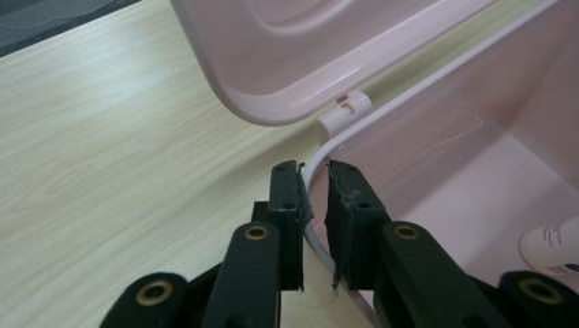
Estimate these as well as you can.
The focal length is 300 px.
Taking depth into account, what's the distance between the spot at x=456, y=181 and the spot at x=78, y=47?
Around 14 inches, point to point.
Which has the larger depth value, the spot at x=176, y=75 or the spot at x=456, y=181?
The spot at x=176, y=75, by depth.
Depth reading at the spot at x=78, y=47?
Looks like 11 inches.
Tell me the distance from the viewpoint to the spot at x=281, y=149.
The depth is 9 inches.
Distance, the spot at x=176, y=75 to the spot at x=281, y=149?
I'd say 5 inches.
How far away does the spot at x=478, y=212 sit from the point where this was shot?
Roughly 8 inches from the viewpoint.
